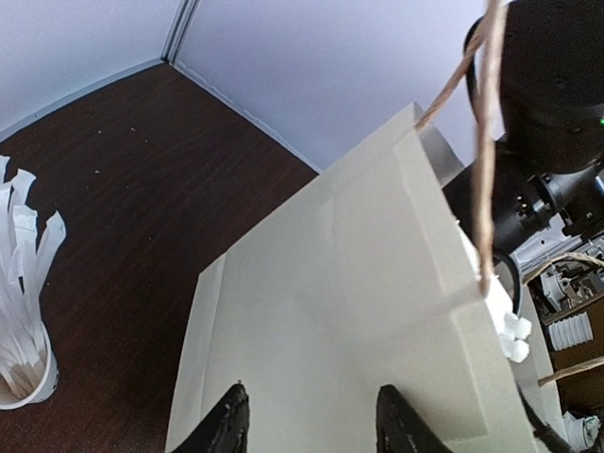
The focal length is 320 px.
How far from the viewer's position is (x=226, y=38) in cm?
57.5

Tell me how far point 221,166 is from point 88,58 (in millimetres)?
335

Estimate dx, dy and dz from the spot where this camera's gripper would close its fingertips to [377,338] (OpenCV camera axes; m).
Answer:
(0.022, -0.018, 0.010)

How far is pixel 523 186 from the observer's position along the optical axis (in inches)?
5.31

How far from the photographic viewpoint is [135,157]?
0.434 metres

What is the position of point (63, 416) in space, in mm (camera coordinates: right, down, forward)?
(-252, 185, 220)

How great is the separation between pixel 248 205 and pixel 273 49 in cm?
33.5

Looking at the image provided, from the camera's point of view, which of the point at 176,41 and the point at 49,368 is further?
the point at 176,41

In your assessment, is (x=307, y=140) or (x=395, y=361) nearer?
(x=395, y=361)

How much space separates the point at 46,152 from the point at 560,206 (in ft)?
1.886

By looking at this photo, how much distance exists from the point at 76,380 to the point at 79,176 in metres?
0.275

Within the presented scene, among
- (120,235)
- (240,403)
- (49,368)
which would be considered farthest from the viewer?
(120,235)

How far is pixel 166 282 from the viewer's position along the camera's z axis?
36.8 centimetres

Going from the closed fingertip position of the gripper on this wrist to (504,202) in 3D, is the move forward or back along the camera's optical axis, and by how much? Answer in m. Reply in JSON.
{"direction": "forward", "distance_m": 0.047}

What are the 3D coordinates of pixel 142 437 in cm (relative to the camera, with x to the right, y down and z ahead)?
(-17.7, 21.2, 25.7)

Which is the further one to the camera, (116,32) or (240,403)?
(116,32)

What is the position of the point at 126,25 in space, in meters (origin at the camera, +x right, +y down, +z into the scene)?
(-0.347, -0.397, 0.441)

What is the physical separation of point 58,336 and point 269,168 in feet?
1.470

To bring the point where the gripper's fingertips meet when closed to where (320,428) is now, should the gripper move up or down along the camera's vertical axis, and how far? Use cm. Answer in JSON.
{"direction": "down", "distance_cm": 2.2}

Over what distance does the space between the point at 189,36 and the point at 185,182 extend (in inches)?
15.73

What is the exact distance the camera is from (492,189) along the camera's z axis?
0.143 metres

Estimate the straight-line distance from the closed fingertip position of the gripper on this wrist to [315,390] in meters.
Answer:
0.028

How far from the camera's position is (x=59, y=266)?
29.6cm

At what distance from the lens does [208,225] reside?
447mm

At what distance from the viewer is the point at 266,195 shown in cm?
54.3

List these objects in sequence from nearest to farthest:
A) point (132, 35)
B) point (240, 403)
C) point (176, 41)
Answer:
point (240, 403)
point (132, 35)
point (176, 41)

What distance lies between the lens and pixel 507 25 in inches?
3.23
